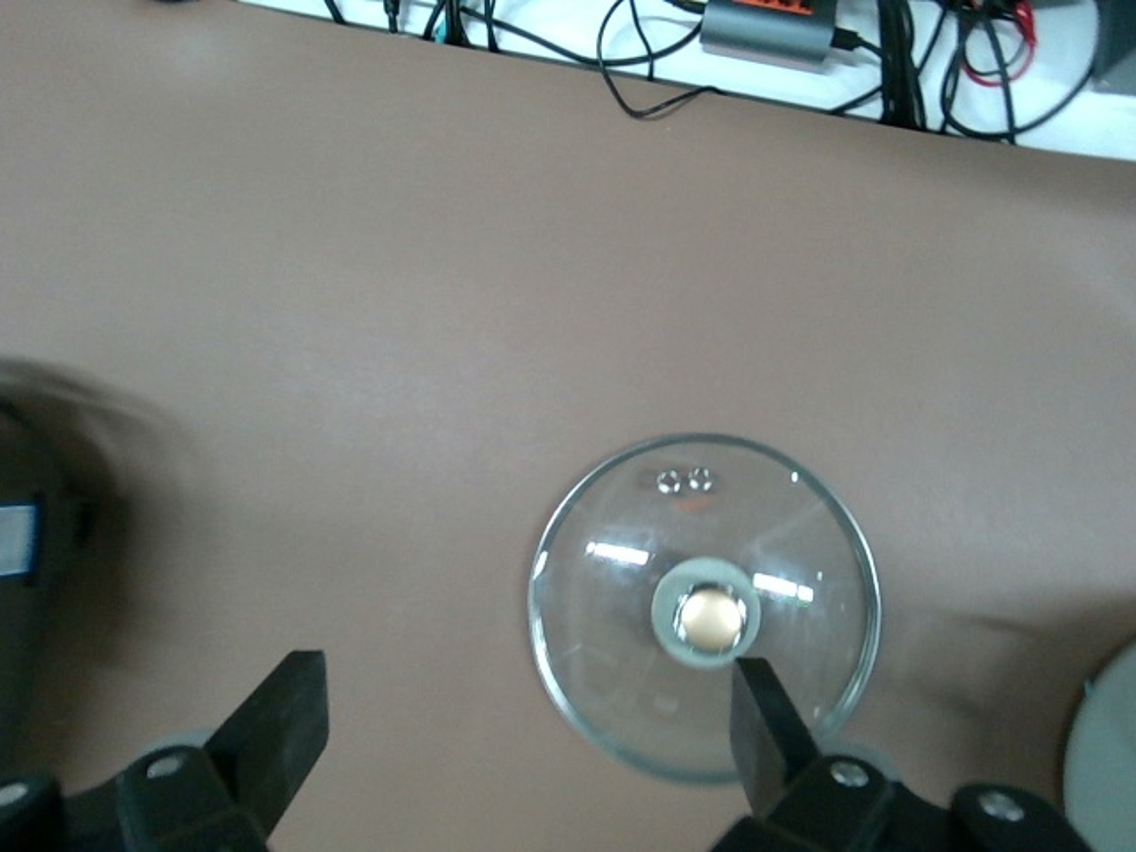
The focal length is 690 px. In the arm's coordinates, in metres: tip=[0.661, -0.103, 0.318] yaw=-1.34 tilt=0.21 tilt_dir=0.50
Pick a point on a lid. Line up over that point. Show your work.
Lid: pixel (604, 657)
Going straight down, the gripper lands at: (587, 574)
Offset right in the image ≈ 0.011 m
Offset up in the image ≈ -0.058 m
Image right, in the arm's axes = (cos(yaw), sin(yaw)) = (cos(-1.34), sin(-1.34)) = (0.229, -0.973)
Image up, in the arm's axes = (-sin(yaw), cos(yaw)) = (0.973, 0.229)
Move = offset right × image right + offset up × image up = 0.011 × (0.229, -0.973) + (-0.058) × (0.973, 0.229) = (-0.054, -0.024) m
Target = tip + move = (0.661, -0.103) + (-0.054, -0.024) = (0.607, -0.127) m
Length of the move = √((-0.054)² + (-0.024)²) = 0.059 m
Lined up already (within 0.02 m)? 0.059 ≥ 0.02, so no
